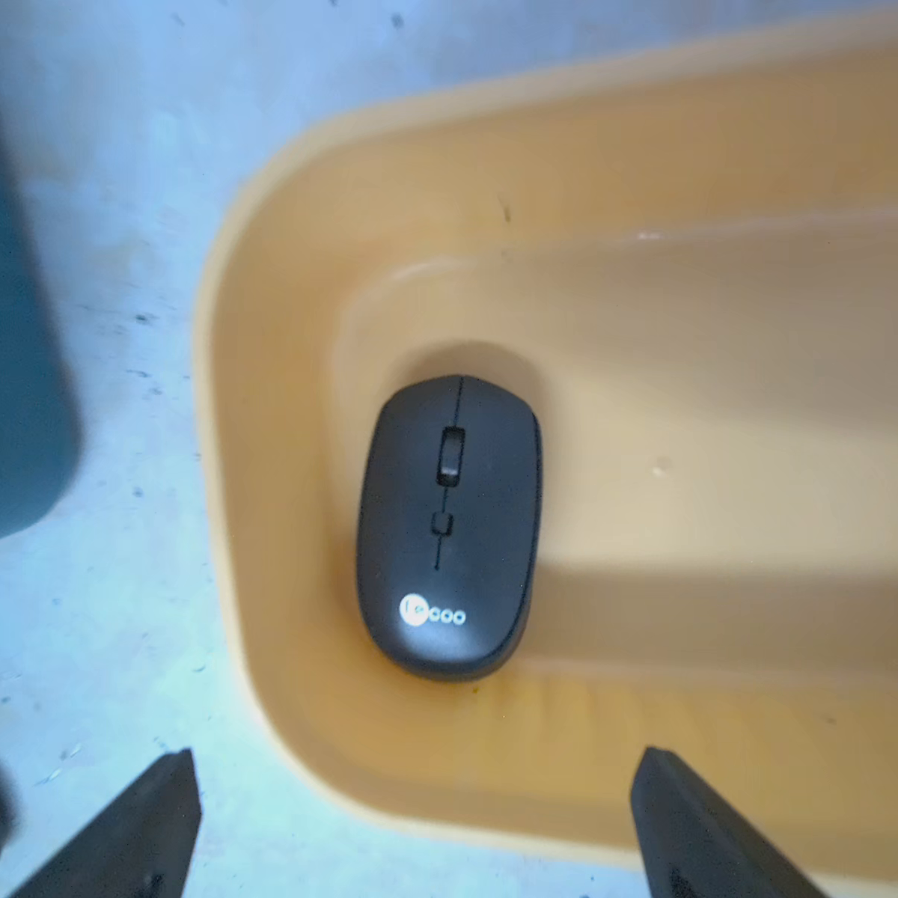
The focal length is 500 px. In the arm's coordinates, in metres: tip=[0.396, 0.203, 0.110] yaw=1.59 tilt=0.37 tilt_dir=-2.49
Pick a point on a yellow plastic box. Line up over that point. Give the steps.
Yellow plastic box: at (257, 590)
Going straight down, the gripper lands at: (465, 618)
Offset right in the picture ≈ -0.054 m
Offset up in the picture ≈ 0.011 m
Picture right, in the arm's axes = (cos(yaw), sin(yaw)) = (cos(1.59), sin(1.59)) = (-0.019, 1.000)
Picture up, in the arm's axes = (-sin(yaw), cos(yaw)) = (-1.000, -0.019)
Move = offset right × picture right + offset up × picture up = -0.054 × (-0.019, 1.000) + 0.011 × (-1.000, -0.019) = (-0.010, -0.054) m
New position = tip + move = (0.396, 0.203) + (-0.010, -0.054) = (0.386, 0.149) m
Distance to move = √((-0.010)² + (-0.054)²) = 0.055 m
Lined up already (within 0.02 m)? 0.055 ≥ 0.02, so no
